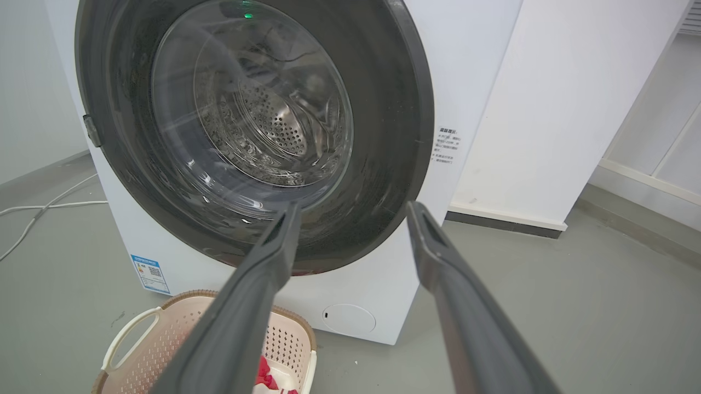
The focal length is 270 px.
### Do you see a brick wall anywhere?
No.

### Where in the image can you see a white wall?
[547, 109]

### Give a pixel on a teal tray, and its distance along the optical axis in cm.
Not in view.

